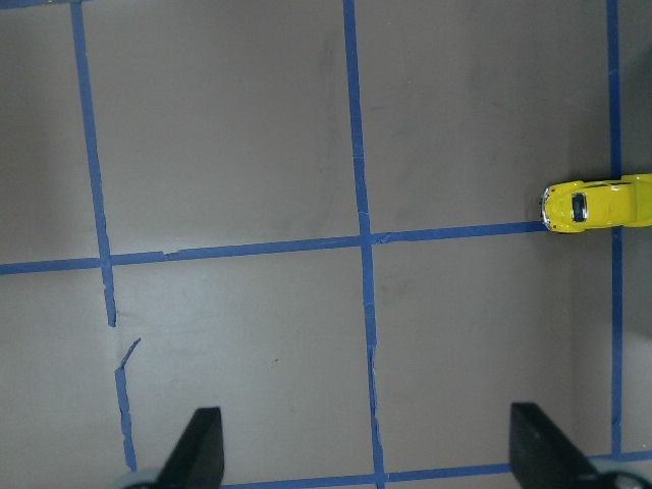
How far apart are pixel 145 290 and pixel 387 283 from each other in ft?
0.76

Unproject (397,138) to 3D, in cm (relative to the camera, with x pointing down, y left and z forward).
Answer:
(-9.8, -6.4, 43.7)

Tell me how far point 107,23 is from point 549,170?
0.42m

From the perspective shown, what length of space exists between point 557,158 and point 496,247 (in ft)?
0.33

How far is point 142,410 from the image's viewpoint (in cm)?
46.7

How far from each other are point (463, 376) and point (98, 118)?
0.42 meters

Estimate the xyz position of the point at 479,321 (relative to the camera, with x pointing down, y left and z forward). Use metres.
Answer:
(0.074, -0.146, 0.457)

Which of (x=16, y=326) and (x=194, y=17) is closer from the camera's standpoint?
(x=194, y=17)

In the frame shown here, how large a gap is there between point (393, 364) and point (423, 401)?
1.91 inches

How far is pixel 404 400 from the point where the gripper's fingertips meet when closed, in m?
0.33

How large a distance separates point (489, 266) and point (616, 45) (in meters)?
0.23

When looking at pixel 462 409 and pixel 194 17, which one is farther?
pixel 462 409

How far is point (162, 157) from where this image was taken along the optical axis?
43.8cm

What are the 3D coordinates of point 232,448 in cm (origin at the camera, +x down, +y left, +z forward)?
(20.3, 9.5, 47.1)

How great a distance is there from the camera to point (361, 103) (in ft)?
1.42

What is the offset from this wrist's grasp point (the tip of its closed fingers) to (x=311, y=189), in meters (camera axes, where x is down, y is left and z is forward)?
(-0.109, 0.027, 0.282)

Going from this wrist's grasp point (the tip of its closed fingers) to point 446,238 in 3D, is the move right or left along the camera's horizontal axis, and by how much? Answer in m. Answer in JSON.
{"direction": "right", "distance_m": 0.100}

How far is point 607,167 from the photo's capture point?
1.450 ft

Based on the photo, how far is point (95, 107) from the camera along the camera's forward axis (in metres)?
0.43

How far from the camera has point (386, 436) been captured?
0.47m

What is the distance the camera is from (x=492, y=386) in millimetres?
465

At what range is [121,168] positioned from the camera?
43.9cm

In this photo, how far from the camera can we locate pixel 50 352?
460 mm

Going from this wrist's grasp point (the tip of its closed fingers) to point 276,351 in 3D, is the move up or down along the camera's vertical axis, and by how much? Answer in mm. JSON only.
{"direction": "down", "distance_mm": 47}
